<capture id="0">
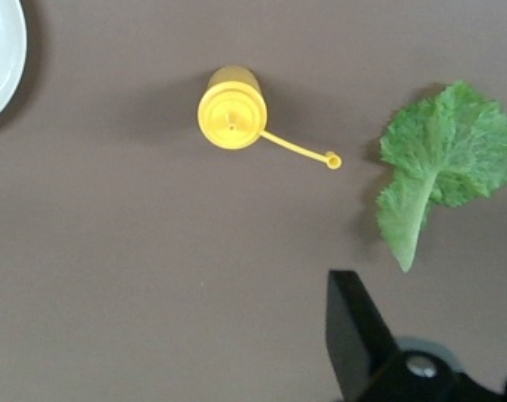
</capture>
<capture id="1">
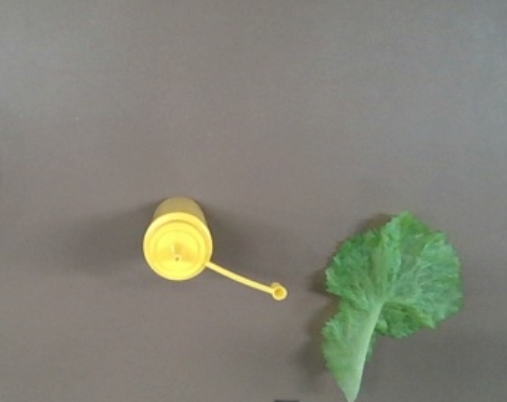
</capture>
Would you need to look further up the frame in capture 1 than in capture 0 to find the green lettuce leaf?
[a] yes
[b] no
b
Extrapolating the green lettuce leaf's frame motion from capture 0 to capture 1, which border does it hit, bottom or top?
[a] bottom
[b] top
a
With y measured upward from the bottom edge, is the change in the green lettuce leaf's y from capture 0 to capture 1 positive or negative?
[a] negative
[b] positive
a
